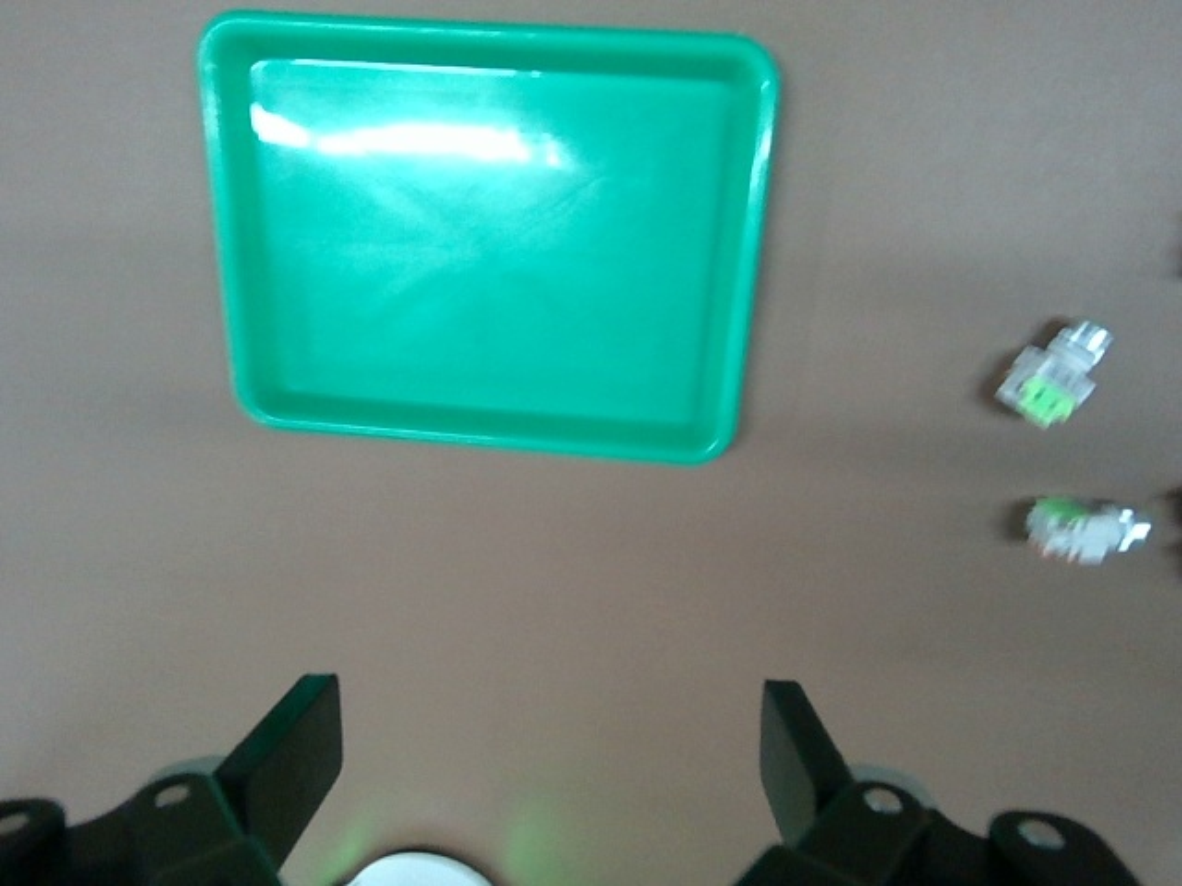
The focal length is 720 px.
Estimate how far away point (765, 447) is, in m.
0.493
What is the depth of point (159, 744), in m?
0.629
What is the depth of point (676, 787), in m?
0.600
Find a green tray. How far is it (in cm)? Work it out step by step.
Location: (486, 226)
Endpoints: (216, 226), (758, 251)
Size in pixels = √((758 - 216)² + (251 - 226)²) = 543 px
Actual size ≈ 33.8 cm
Distance = focal length × actual size / size in pixels = 720 × 33.8 / 543 = 44.8 cm
